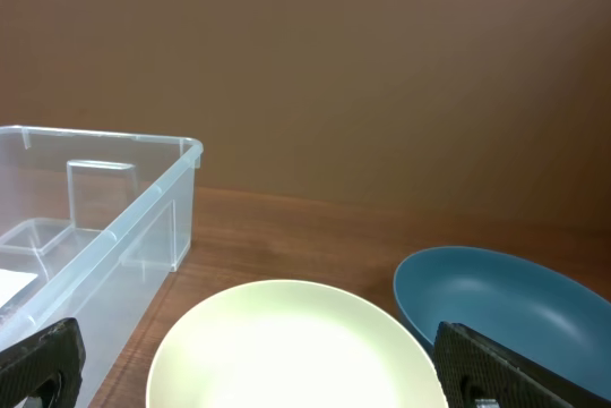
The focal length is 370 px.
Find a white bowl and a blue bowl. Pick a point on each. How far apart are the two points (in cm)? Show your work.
White bowl: pixel (285, 343), depth ≈ 33.1 cm
Blue bowl: pixel (479, 288), depth ≈ 40.9 cm
Offset in the image plane ≈ 22.3 cm
Depth offset = 40.9 − 33.1 = 7.8 cm
Distance = √(offset in the image plane² + depth offset²) = √(22.3² + 7.8²) = 23.6 cm
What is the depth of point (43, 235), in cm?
48.4
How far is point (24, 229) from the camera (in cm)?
48.0
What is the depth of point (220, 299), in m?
0.320
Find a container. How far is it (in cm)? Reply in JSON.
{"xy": [59, 204], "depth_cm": 49.9}
